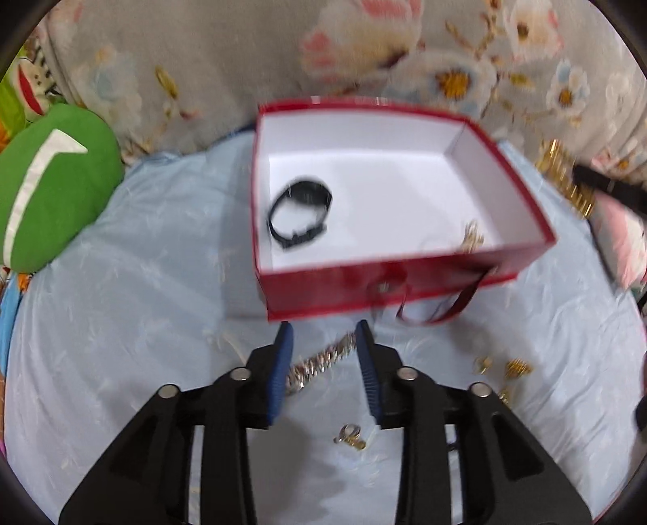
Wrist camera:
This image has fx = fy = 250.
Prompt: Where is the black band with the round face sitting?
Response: Inside the red box

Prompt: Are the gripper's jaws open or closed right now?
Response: The gripper is open.

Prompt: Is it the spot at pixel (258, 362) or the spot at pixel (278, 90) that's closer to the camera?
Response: In the depth comparison of the spot at pixel (258, 362) and the spot at pixel (278, 90), the closer one is the spot at pixel (258, 362).

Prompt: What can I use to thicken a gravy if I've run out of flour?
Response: Cornstarch mixed with cold water

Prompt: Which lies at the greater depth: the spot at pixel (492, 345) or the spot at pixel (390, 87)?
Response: Between the spot at pixel (390, 87) and the spot at pixel (492, 345), the one that lies farther from the camera is the spot at pixel (390, 87).

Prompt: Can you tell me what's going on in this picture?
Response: A two-fingered gripper is held over a light blue cloth with a red-edged, white-lined box, a black wristband and several pieces of gold-coloured jewelry, with floral fabric and a green plush item nearby.

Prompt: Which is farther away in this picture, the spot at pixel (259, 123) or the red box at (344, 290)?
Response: For the spot at pixel (259, 123) versus the red box at (344, 290), the deeper object is the spot at pixel (259, 123).

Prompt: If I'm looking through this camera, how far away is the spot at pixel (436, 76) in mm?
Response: The spot at pixel (436, 76) appears at a camera distance of 295 millimeters.

